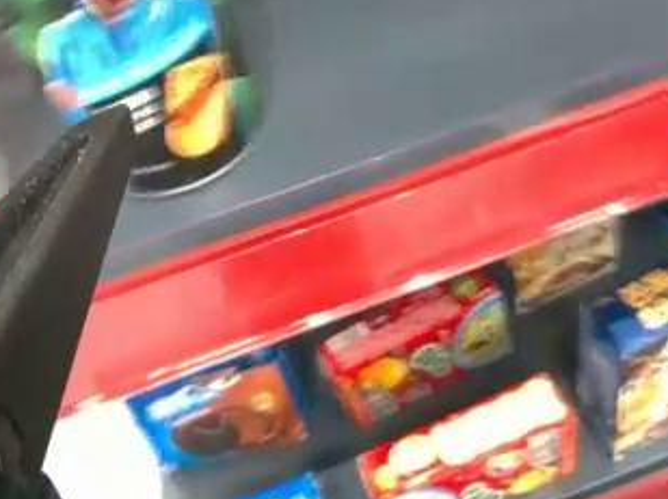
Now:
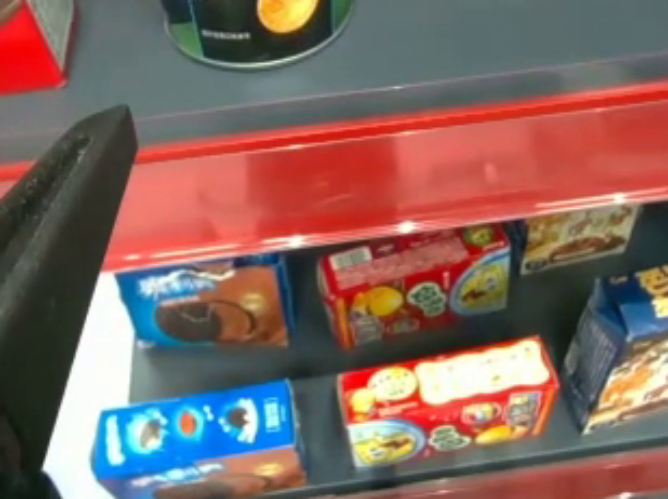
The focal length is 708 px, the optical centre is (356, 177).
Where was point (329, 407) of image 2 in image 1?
[357, 491]
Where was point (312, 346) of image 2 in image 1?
[331, 432]
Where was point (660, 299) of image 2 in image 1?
[644, 310]
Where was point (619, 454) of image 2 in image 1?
[650, 476]
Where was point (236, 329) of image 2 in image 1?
[254, 432]
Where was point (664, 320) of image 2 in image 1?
[654, 331]
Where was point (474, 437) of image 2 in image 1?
[507, 489]
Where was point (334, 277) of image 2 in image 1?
[335, 359]
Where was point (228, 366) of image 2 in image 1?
[251, 471]
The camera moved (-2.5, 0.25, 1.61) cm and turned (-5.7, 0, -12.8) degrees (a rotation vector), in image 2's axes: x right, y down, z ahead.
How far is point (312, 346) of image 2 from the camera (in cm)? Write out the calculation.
In image 1: (331, 432)
Lens distortion: small
With the camera's turn undone = (331, 432) rotated by (5.7, 0, 12.8) degrees = (285, 344)
Parallax in x = 285 - 312 = -27 px
Pixels from centre = 285 - 356 = -71 px
Depth = (focal length * move right - pixels from centre * move ahead) / parallax = (708 * (-2.5) - (-71) * 1.61) / (-27) = (-1770 - (-114.31)) / (-27) = -1655.69 / (-27) = 61.3 cm
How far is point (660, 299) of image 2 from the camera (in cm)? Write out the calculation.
In image 1: (644, 310)
Lens distortion: small
With the camera's turn undone = (644, 310) rotated by (5.7, 0, 12.8) degrees = (611, 298)
Parallax in x = 611 - 660 = -49 px
Pixels from centre = 611 - 356 = 255 px
Depth = (focal length * move right - pixels from centre * move ahead) / parallax = (708 * (-2.5) - 255 * 1.61) / (-49) = (-1770 - 410.55) / (-49) = -2180.55 / (-49) = 44.5 cm
